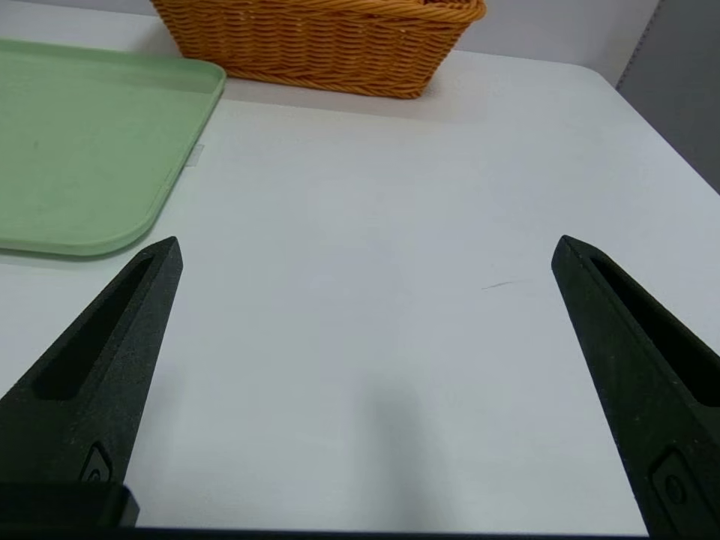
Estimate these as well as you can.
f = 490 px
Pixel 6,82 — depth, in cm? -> About 37.9 centimetres from the camera.
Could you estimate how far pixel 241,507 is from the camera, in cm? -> About 17.0 centimetres.
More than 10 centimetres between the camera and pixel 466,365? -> yes
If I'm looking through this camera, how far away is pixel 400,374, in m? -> 0.224 metres or so.
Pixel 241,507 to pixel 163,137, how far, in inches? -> It comes to 10.8 inches.
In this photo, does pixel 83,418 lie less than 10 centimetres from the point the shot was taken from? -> yes
